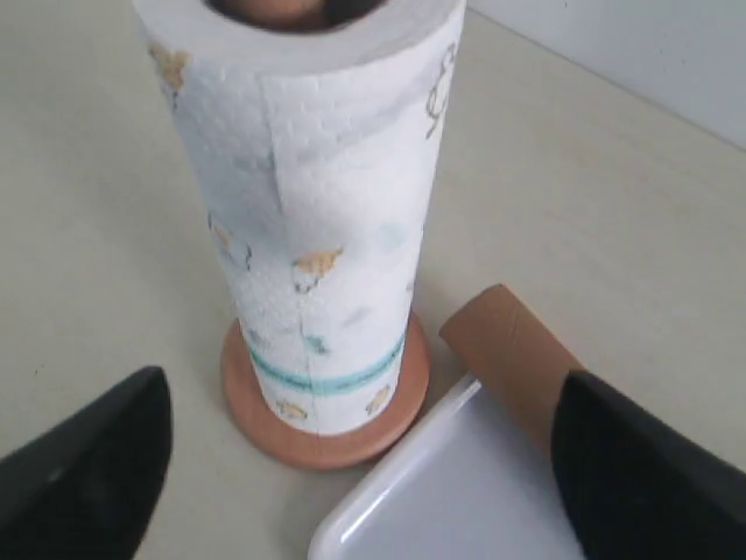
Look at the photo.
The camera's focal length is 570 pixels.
how much up/down does the arm need to go, in the tool frame, to face the paper towel roll seen at column 309, row 133 straight on
(Unit: centimetres) Answer in a sentence.
The gripper's vertical error to the paper towel roll seen at column 309, row 133, expressed in its own frame, is 5.3 cm up.
gripper-frame offset to the white tray seen at column 464, row 490? (Unit: centimetres) Answer in a sentence.
The TCP reaches the white tray seen at column 464, row 490 after a tool-frame translation of 5.5 cm right, 16.6 cm down and 15.8 cm forward.
Please estimate the fingertips' distance from the brown cardboard tube seen at column 501, row 341. (Unit: centimetres) Answer in a sentence.
The brown cardboard tube seen at column 501, row 341 lies roughly 20.5 cm from the fingertips.
